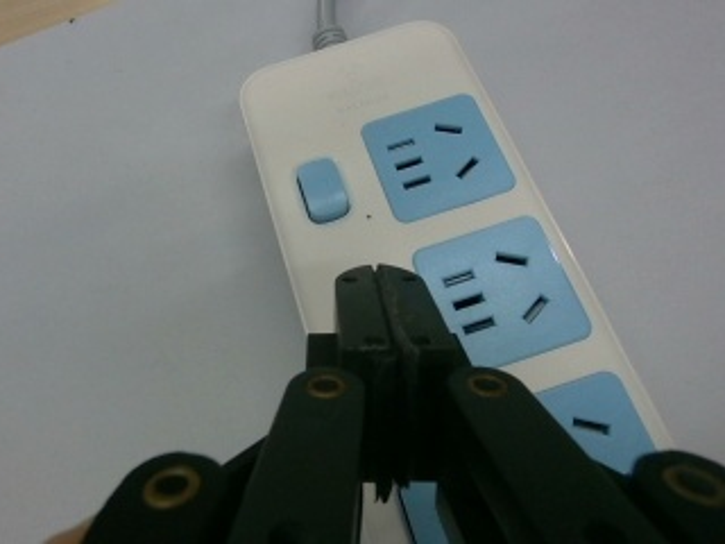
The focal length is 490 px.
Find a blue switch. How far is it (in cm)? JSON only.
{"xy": [325, 187], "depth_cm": 13.4}
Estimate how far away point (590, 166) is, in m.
0.164
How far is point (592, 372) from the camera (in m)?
0.112
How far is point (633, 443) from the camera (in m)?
0.106
